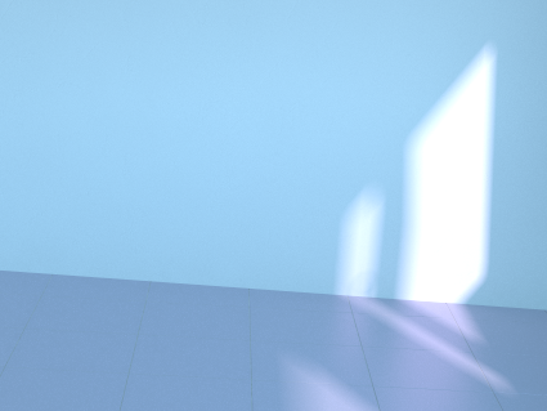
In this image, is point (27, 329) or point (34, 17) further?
point (34, 17)

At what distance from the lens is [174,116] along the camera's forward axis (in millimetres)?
4338

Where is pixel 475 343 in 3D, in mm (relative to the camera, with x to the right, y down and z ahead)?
(722, 492, 4055)

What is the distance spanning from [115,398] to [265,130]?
1.37m

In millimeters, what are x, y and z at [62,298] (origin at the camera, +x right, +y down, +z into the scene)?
(-785, 345, 4226)

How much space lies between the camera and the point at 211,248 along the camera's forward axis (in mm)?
4455

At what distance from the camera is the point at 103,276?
177 inches

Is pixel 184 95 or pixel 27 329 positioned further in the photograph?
pixel 184 95

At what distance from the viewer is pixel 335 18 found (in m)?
4.32

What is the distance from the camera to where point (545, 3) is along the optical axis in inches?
171

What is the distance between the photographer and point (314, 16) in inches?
170

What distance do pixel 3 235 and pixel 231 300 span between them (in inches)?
36.9

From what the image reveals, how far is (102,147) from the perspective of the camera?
14.3ft

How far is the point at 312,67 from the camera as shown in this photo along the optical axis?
4.33 meters

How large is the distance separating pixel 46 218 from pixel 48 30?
715mm

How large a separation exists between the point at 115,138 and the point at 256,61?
0.61 meters

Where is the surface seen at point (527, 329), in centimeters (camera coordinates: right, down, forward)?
(95, 46, 424)

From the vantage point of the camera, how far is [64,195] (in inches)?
174

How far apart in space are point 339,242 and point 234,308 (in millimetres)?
504

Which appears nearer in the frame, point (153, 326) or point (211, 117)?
point (153, 326)

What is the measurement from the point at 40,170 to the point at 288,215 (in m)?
0.97
